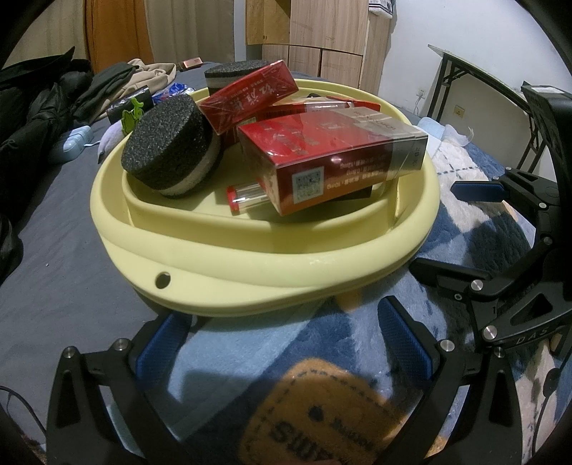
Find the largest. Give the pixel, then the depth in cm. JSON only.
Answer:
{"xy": [333, 161], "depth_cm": 8.7}

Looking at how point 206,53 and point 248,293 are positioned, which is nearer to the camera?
point 248,293

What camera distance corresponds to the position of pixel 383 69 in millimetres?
1398

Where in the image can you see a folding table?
(476, 79)

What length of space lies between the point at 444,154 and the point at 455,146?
0.147ft

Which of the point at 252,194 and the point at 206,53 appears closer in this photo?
the point at 252,194

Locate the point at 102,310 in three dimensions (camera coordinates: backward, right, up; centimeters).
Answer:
(-9.9, -11.6, -4.9)

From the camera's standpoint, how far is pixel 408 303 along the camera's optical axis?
0.350ft

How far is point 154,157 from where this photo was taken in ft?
0.349

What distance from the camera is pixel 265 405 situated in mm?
76

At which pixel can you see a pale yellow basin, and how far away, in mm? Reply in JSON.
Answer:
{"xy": [250, 272], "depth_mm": 75}

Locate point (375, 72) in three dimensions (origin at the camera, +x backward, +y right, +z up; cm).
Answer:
(-135.1, 77.0, 135.6)

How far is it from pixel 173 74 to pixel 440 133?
55.9 centimetres

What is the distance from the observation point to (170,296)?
2.88 inches

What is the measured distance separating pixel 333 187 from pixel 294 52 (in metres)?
2.058

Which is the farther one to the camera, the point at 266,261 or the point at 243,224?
the point at 243,224

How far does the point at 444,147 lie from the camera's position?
0.626 feet

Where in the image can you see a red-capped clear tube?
(247,197)

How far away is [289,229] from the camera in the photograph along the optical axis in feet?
0.315

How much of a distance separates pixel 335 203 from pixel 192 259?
9.3 centimetres

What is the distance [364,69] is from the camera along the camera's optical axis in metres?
1.231
